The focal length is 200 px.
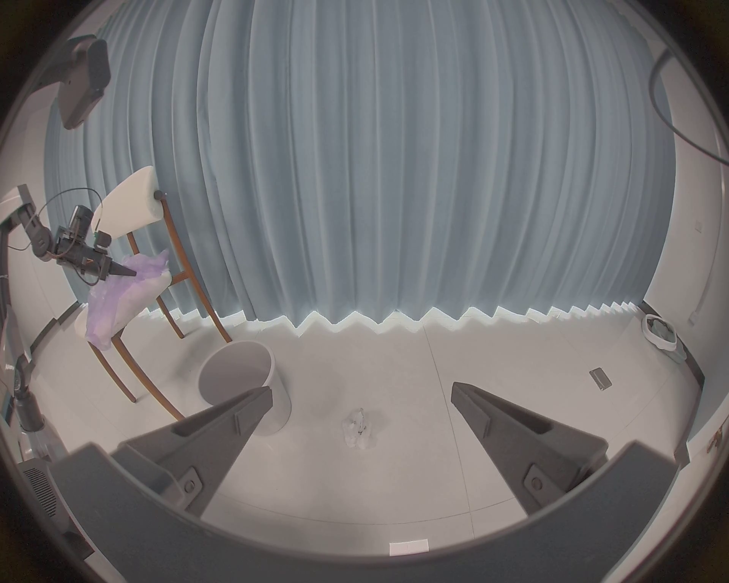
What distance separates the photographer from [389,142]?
49.7cm

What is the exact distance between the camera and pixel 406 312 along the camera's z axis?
0.891m

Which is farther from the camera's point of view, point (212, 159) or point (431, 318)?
point (431, 318)

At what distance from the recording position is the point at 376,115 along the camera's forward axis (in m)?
0.452

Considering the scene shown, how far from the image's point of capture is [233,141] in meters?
0.499

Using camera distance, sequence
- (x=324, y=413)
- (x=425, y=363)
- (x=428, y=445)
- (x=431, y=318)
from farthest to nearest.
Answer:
(x=431, y=318), (x=425, y=363), (x=324, y=413), (x=428, y=445)

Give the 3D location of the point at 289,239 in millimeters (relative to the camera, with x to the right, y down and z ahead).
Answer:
(-285, -197, 708)

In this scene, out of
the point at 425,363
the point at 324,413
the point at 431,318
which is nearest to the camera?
the point at 324,413

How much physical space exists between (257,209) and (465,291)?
89.8 centimetres

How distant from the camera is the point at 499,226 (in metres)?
0.641

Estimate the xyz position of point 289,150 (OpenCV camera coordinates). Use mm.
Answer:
(-257, -487, 567)

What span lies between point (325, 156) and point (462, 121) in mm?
451

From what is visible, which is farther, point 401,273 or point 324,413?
point 401,273

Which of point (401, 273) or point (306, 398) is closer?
point (306, 398)

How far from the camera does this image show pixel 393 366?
0.687 m

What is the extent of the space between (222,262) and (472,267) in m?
1.077

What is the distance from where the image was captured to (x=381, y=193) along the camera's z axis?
1.894ft

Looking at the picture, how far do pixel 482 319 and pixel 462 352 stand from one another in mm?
245

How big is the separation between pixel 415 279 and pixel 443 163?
0.436 metres

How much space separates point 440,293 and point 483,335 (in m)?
0.265

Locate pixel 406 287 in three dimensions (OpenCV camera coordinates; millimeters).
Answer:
(178, -16, 826)

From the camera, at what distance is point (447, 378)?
0.622 meters

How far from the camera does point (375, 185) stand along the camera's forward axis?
1.885 ft
